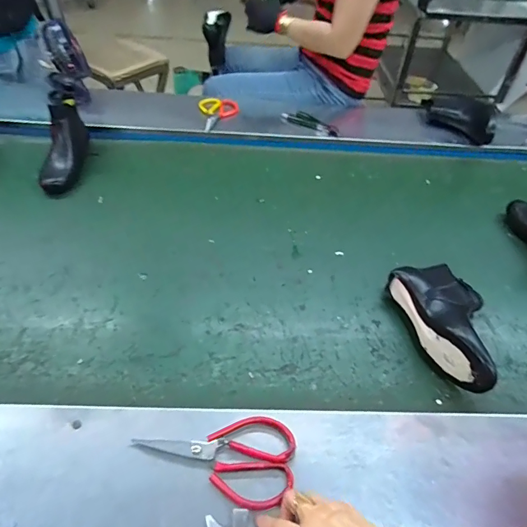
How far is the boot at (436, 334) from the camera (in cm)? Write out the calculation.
Endpoints: (408, 266), (482, 392)
Real span ≈ 24.7 cm
Apparent span = √((482 − 408)² + (392 − 266)²) = 146 px
Focal length ≈ 400 px
Distance from the camera = focal length × real span ÷ apparent span = 400 × 24.7 ÷ 146 = 67.7 cm
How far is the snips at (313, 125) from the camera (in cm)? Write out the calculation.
Endpoints: (282, 113), (338, 132)
Real span ≈ 16.6 cm
Apparent span = √((338 − 282)² + (132 − 113)²) = 59 px
Distance from the camera = focal length × real span ÷ apparent span = 400 × 16.6 ÷ 59 = 112.5 cm
